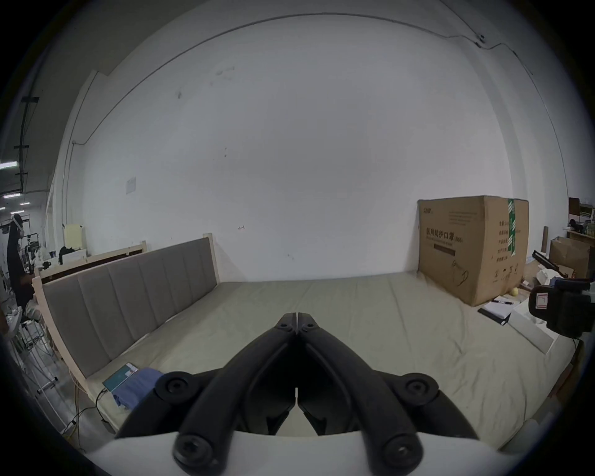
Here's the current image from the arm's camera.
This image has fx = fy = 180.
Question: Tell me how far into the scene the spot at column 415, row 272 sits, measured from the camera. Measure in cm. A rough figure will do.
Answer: 102 cm

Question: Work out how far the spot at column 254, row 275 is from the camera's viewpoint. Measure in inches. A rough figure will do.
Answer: 48 in

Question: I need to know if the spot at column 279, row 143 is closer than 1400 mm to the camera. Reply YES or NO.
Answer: YES

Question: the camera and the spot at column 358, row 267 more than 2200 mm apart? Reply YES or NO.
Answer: NO

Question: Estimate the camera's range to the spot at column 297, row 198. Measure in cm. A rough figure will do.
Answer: 112 cm

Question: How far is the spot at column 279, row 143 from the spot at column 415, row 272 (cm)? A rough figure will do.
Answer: 128 cm

